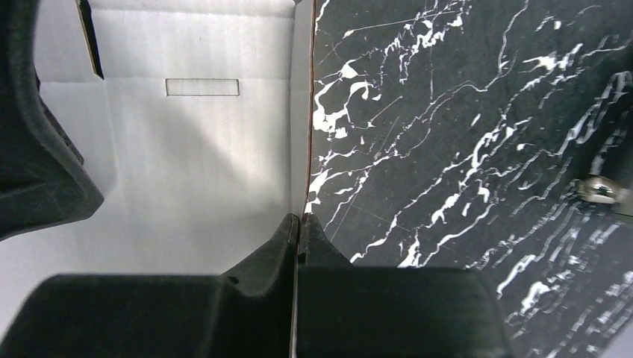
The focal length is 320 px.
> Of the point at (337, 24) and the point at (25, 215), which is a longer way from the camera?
Of the point at (337, 24) and the point at (25, 215), the camera is farther from the point at (337, 24).
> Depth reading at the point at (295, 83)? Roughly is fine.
The depth of the point at (295, 83) is 155mm.
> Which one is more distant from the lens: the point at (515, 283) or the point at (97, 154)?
Of the two, the point at (515, 283) and the point at (97, 154), the farther is the point at (515, 283).
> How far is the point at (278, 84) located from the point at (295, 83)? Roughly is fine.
The point at (295, 83) lies at a distance from the point at (278, 84) of about 8mm.
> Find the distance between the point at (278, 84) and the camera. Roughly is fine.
In this image, the depth of the point at (278, 84) is roughly 156mm.
